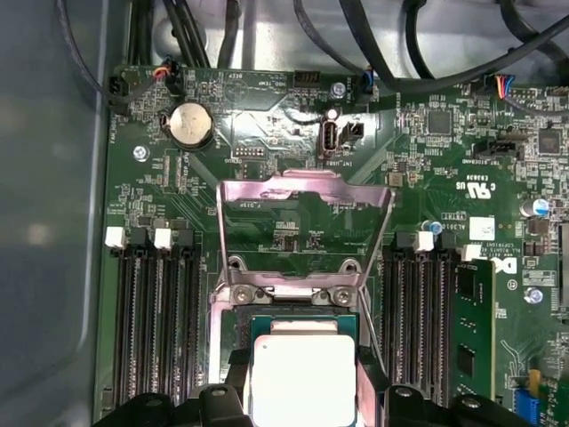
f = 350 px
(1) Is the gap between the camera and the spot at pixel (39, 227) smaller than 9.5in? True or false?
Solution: true
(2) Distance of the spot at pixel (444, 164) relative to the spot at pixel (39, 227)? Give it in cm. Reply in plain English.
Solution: A straight line from the spot at pixel (39, 227) to the spot at pixel (444, 164) would be 17.7cm long.
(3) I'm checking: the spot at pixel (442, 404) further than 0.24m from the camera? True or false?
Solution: false
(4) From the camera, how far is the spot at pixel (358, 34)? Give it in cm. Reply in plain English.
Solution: The spot at pixel (358, 34) is at a depth of 13.0cm.
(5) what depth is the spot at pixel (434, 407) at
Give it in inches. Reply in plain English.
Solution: The spot at pixel (434, 407) lies at roughly 4.2in from the camera.
